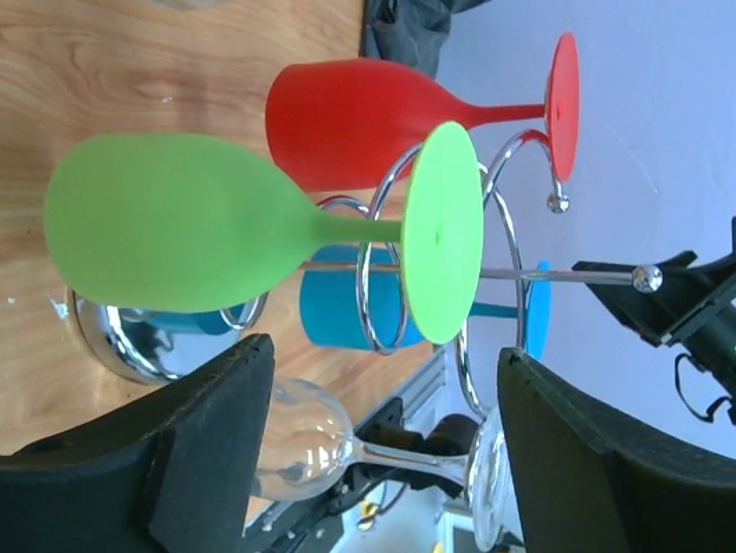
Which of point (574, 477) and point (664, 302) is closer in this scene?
point (574, 477)

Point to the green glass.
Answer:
(181,241)

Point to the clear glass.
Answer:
(299, 449)

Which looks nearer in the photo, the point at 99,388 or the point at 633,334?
the point at 99,388

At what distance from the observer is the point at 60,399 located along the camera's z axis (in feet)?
1.038

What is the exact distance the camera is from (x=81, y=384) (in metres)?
0.328

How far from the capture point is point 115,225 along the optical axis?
19.9cm

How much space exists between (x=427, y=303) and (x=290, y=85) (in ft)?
0.646

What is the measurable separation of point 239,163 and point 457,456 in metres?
0.479

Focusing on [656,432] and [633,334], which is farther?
[633,334]

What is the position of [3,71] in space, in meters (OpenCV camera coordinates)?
(-0.188, -0.105, 0.282)

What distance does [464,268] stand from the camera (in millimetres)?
203

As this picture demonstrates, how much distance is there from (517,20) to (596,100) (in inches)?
6.72

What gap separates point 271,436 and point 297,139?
0.168 m

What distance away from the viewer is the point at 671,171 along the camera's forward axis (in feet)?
2.475

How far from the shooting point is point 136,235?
0.196 meters

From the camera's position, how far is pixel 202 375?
110 mm

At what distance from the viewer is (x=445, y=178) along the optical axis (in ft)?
0.597

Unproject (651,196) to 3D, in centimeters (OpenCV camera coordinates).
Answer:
(41.2, -11.6, 77.1)
